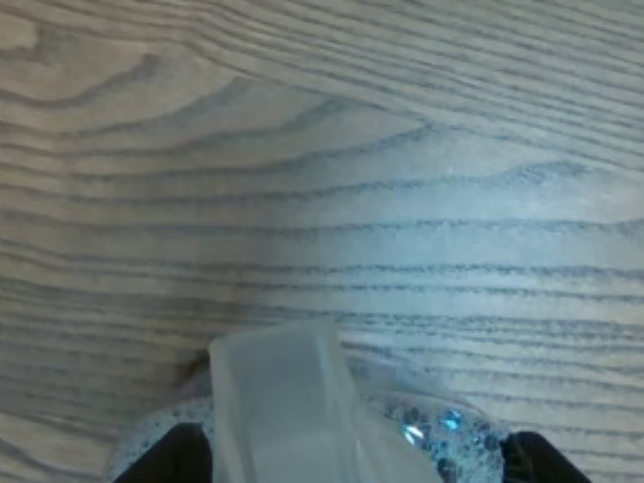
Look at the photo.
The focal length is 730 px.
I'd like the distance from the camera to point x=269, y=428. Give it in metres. 0.234 m
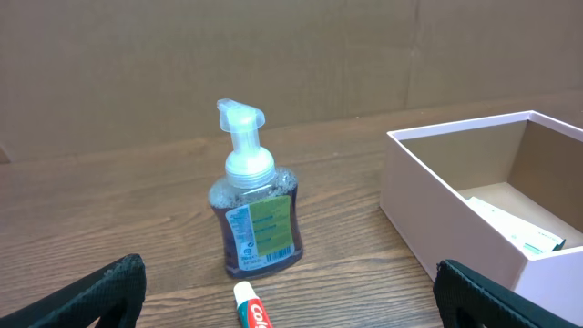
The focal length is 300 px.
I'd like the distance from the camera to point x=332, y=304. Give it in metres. 0.267 m
